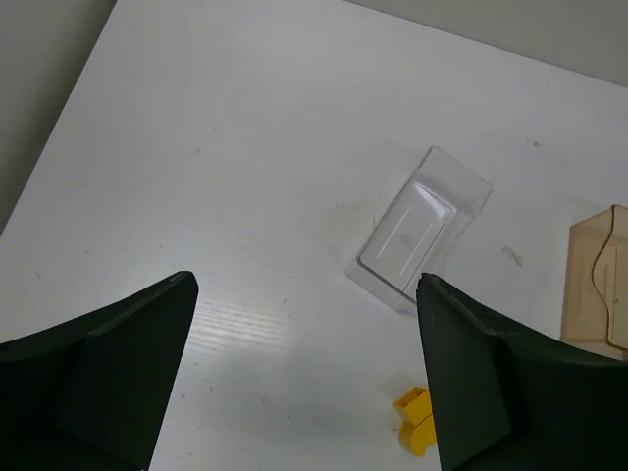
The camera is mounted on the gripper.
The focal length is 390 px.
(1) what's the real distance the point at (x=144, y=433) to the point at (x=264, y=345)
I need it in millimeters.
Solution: approx. 283 millimeters
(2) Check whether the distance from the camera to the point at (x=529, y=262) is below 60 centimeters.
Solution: yes
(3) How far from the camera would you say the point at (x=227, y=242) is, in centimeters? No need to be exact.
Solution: approx. 41 centimeters
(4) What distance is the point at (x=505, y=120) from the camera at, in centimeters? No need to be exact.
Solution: approx. 52 centimeters
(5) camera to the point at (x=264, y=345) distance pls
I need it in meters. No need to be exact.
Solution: approx. 0.39 meters
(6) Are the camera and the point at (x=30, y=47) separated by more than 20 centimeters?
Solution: yes
